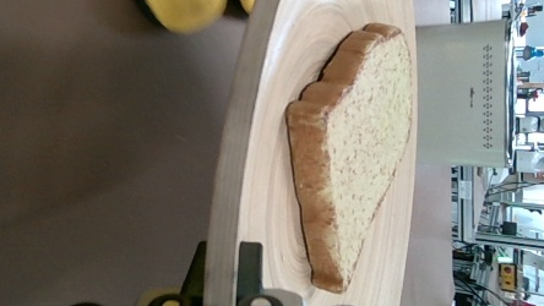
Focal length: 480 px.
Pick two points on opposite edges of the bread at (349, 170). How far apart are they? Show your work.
True size ≈ 13.3 cm
Opposite edges: (349, 34), (349, 280)
Apparent size = 280 - 34 = 246 px
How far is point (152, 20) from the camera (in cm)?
29.3
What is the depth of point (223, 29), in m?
0.361
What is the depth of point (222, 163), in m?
0.125
